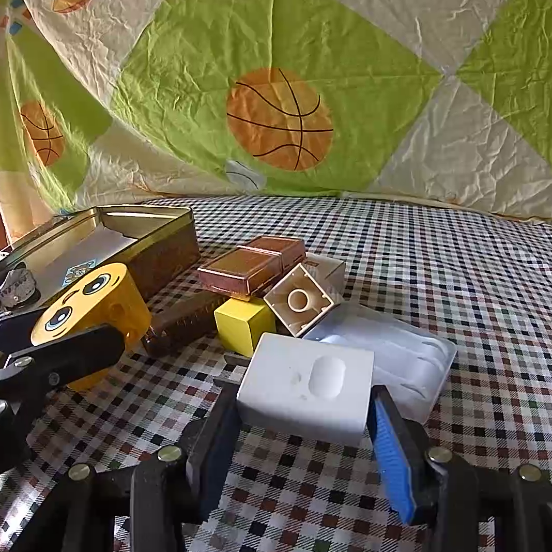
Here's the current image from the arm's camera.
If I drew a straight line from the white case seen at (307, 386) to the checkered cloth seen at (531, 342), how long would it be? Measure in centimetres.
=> roughly 19.0cm
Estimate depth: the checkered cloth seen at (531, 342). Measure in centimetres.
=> roughly 19.4cm
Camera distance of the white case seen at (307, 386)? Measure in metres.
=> roughly 0.110m
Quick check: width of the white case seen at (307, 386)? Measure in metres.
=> roughly 0.046m
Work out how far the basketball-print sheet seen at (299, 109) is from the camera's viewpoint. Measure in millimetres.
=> roughly 374mm
